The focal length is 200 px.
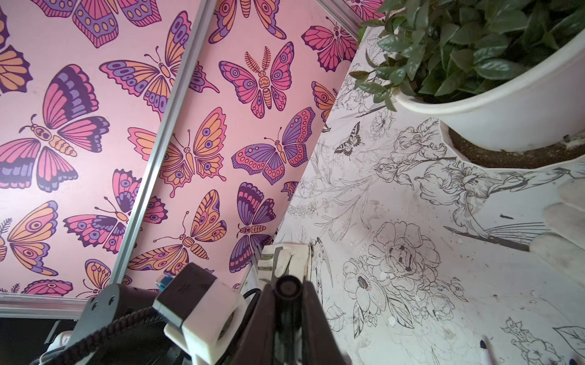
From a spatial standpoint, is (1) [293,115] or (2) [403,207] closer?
(2) [403,207]

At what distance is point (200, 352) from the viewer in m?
0.12

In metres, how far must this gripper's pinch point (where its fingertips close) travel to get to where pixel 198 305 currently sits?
0.06

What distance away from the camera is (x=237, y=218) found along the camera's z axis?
686 millimetres

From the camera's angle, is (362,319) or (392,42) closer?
(392,42)

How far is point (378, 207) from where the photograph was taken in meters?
0.37

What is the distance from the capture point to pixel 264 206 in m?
0.71

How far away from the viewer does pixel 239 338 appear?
0.553 feet

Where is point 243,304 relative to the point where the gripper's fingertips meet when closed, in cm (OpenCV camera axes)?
(-2.9, 2.6, 3.9)

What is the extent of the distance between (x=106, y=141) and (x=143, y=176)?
0.11 metres

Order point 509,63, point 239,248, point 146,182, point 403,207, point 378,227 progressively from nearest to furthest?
point 509,63 < point 403,207 < point 378,227 < point 146,182 < point 239,248

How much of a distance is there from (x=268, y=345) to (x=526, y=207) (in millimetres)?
308

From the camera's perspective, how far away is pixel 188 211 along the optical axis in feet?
2.04

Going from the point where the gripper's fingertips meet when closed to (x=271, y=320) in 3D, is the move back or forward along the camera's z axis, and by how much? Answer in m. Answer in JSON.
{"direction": "back", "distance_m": 0.023}

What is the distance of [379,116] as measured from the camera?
0.43 meters

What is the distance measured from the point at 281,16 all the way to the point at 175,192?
0.54m

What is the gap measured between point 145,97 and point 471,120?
2.024ft

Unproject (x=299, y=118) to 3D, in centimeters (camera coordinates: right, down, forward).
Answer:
(4.0, -17.9, 65.2)

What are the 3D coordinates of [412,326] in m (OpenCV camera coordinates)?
(0.169, 0.186, 0.277)

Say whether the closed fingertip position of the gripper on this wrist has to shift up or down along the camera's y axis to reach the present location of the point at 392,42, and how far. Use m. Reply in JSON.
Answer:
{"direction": "up", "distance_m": 0.160}

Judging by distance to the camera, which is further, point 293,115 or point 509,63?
point 293,115

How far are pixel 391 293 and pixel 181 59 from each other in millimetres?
630

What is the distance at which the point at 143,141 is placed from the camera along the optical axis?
0.53 meters

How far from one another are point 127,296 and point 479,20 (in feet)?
1.12

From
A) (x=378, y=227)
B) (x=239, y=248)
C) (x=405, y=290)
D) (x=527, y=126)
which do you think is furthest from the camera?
(x=239, y=248)

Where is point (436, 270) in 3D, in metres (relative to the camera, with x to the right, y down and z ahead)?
(0.198, 0.113, 0.272)

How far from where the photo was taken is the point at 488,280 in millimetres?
229
